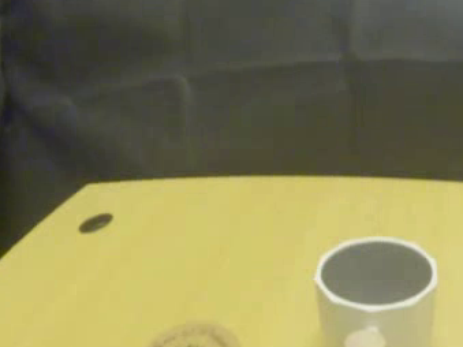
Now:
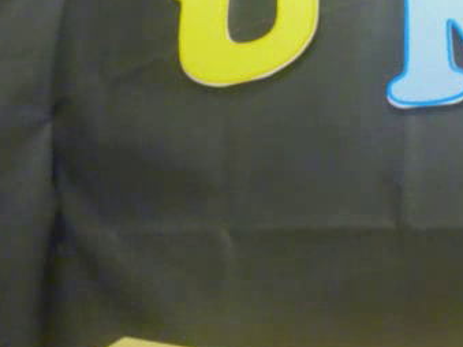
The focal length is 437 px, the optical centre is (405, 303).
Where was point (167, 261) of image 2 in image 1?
[125, 116]
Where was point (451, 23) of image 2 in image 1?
out of view
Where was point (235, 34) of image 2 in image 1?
out of view
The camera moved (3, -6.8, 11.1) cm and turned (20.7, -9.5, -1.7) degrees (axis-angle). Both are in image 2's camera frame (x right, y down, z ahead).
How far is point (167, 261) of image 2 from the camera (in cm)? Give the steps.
In image 1: (125, 116)
Lens distortion: too large to triangulate
Depth by eye ~ 73.3 cm
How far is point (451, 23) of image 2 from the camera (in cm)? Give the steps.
In image 1: out of view, so can't triangulate
Depth by eye ~ 45.8 cm
